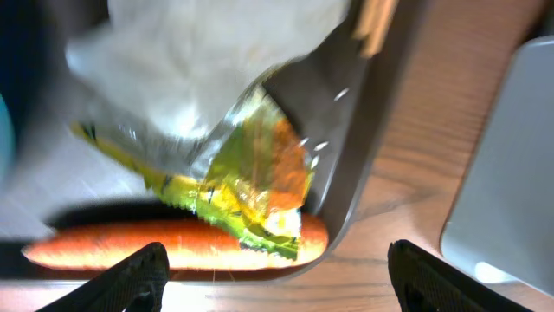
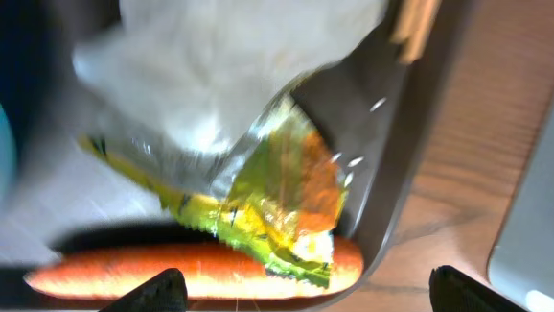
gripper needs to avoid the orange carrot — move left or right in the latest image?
right
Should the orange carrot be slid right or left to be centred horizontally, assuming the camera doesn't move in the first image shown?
right
